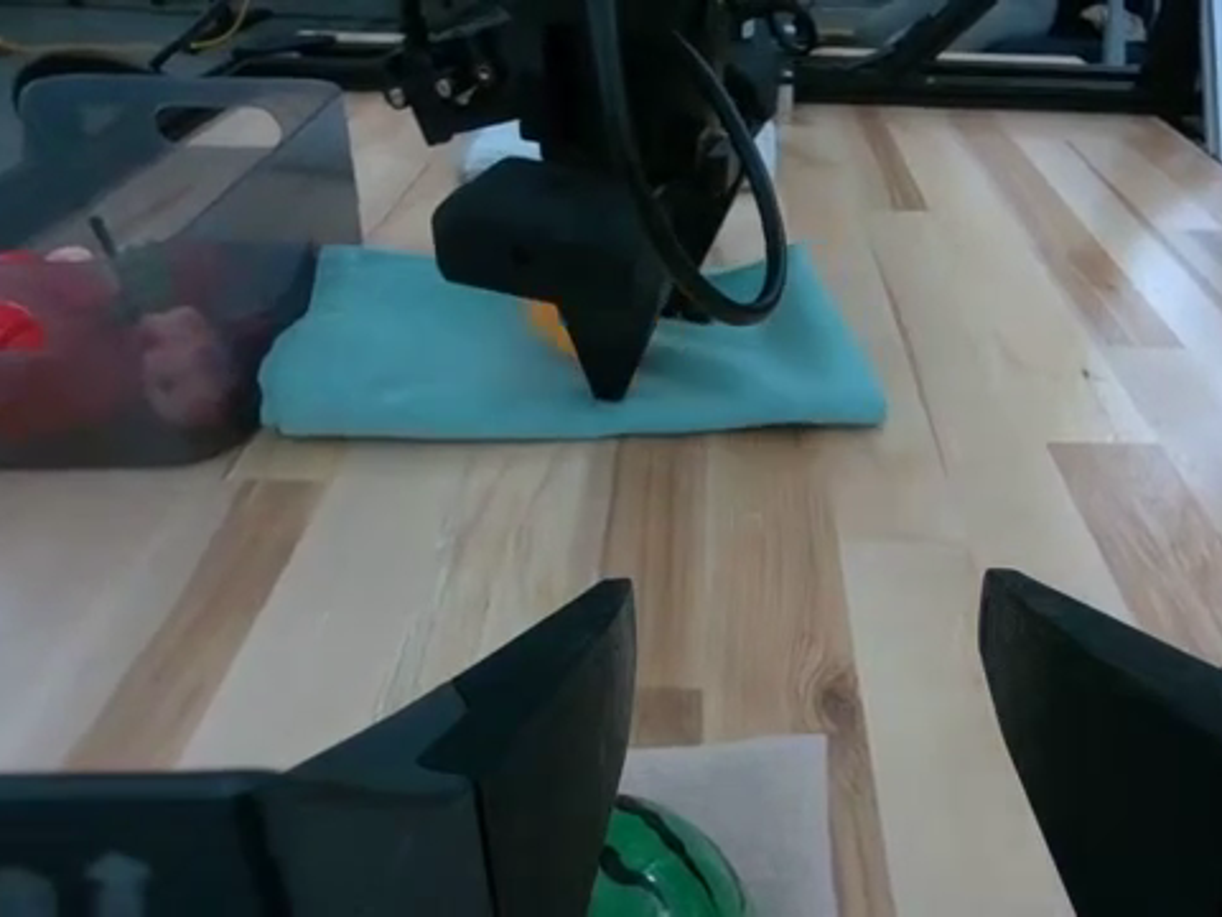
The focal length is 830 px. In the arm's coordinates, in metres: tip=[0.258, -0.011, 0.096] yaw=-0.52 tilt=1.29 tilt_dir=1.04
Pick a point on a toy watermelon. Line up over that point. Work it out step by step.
Toy watermelon: pixel (665, 877)
Spot straight below the gripper: below the image
Gap right in the image: about -0.017 m
Gap up in the image: about -0.014 m (measured parallel to the ground, though from here the point appears above the landing spot)
Image right, in the arm's axes = (cos(yaw), sin(yaw)) = (cos(-0.52), sin(-0.52)) = (0.868, -0.497)
Image up, in the arm's axes = (-sin(yaw), cos(yaw)) = (0.497, 0.868)
Move = gap right * image right + gap up * image up = -0.017 * (0.868, -0.497) + (-0.014) * (0.497, 0.868) = (-0.022, -0.004) m
Target = tip + move = (0.258, -0.011) + (-0.022, -0.004) = (0.236, -0.015) m
Length of the move = sqrt((-0.022)^2 + (-0.004)^2) = 0.022 m
Lined up to begin with (within 0.02 m)? 0.022 >= 0.02, so no
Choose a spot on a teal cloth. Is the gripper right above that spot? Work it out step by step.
Teal cloth: pixel (411, 357)
Spot straight below the gripper: below the image
Gap right in the image: about -0.132 m
Gap up in the image: about 0.209 m
Image right, in the arm's axes = (cos(yaw), sin(yaw)) = (cos(-0.52), sin(-0.52)) = (0.868, -0.497)
Image up, in the arm's axes = (-sin(yaw), cos(yaw)) = (0.497, 0.868)
Move = gap right * image right + gap up * image up = -0.132 * (0.868, -0.497) + 0.209 * (0.497, 0.868) = (-0.011, 0.247) m
Target = tip + move = (0.258, -0.011) + (-0.011, 0.247) = (0.247, 0.236) m
Length of the move = sqrt((-0.011)^2 + 0.247^2) = 0.247 m
Lined up (within 0.02 m)? 0.247 >= 0.02, so no
